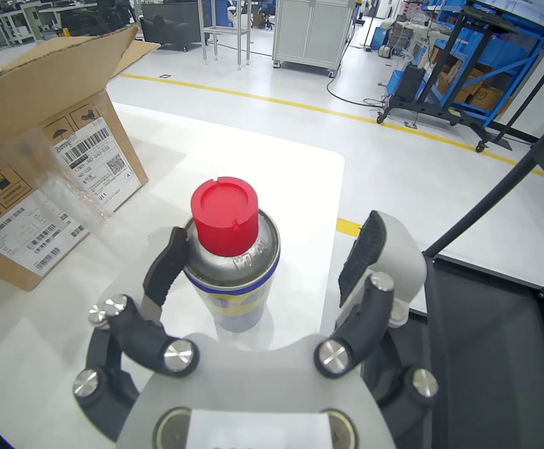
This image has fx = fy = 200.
> The red cap at (223, 214) — depth? Round it.
The z-distance from the camera to the red cap at (223, 214) is 0.10 meters.
> In terms of depth, which comes first from the camera: the spray can at (237, 272) or the surface at (405, 139)?
Of the spray can at (237, 272) and the surface at (405, 139), nearest the camera position is the spray can at (237, 272).
> Depth of the surface at (480, 269) from the viewer? Round it.
The distance from the camera to the surface at (480, 269) is 0.54 meters.
> For this image, determine the depth of the surface at (259, 284). Round it.
From where the picture was taken, the surface at (259, 284) is about 0.12 meters away.
> Looking at this photo, what's the depth of the surface at (174, 321)? Round it.
In camera coordinates, the surface at (174, 321) has a depth of 0.23 meters.
> depth from camera for the surface at (270, 115)
Round it.
The surface at (270, 115) appears at a camera distance of 1.96 meters.
> how far the surface at (174, 321) from the spray can at (237, 272)
Round it.
The spray can at (237, 272) lies at a distance from the surface at (174, 321) of about 0.18 meters.
